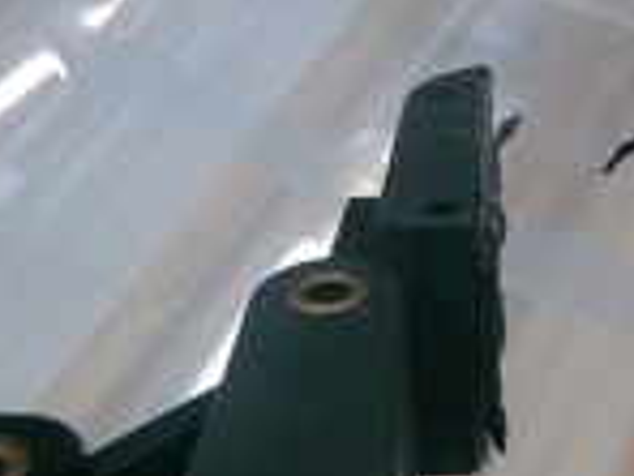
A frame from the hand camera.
Prompt: Distance, the surface at (580,430) to the surface at (306,302)?
Response: Looks like 9.6 inches.

Prompt: Depth reading at the surface at (537,388)?
Response: The surface at (537,388) sits about 12.1 inches away.

Prompt: What is the direct line distance between the surface at (233,315) and the surface at (606,323)?
Response: I get 5.1 inches.

Prompt: what's the gap in depth from the surface at (306,302) to the surface at (233,315)
Response: About 10.3 inches further away.

Prompt: What's the depth to the surface at (379,323)?
Response: Roughly 2.9 inches.

Prompt: What's the camera's distance to the surface at (250,199)?
Response: 14.2 inches, roughly.

Prompt: Is the surface at (606,323) more than 7 inches from where the picture was taken? Answer yes or no.
Response: Yes

